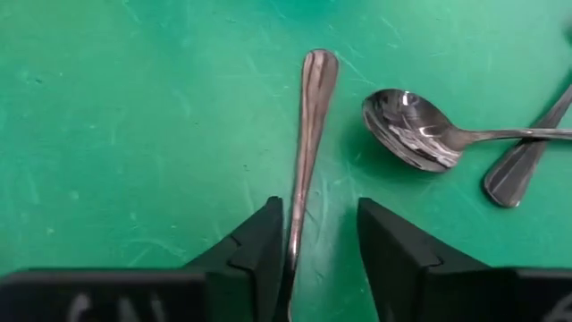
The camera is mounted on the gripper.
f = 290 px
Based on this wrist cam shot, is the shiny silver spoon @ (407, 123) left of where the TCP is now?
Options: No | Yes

No

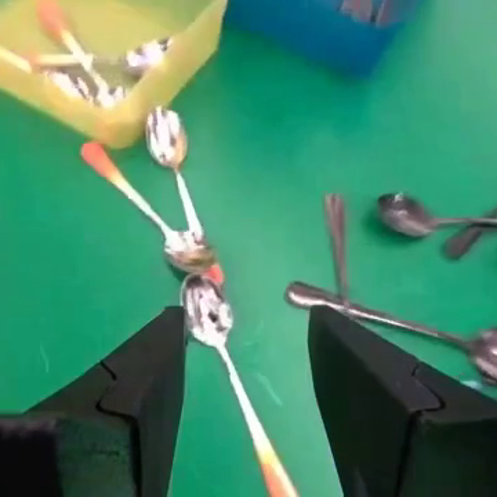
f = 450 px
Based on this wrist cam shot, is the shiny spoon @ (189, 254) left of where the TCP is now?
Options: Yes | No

Yes

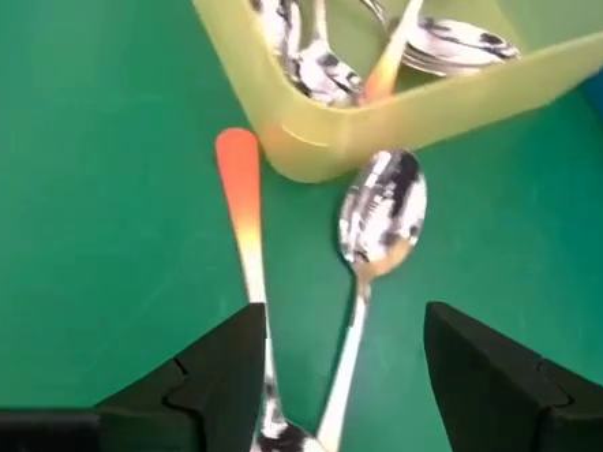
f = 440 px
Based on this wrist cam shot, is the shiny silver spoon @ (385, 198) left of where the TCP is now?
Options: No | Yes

No

